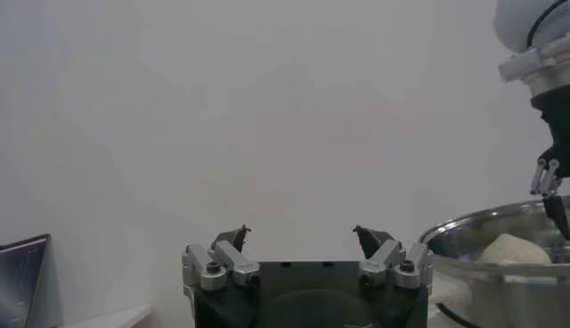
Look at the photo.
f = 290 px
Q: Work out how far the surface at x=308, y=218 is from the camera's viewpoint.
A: About 69.1 cm
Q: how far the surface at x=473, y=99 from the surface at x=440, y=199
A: About 23.5 cm
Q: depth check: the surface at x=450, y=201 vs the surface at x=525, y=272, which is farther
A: The surface at x=450, y=201
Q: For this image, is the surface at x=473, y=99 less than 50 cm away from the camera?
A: No
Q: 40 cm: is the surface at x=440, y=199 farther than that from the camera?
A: Yes
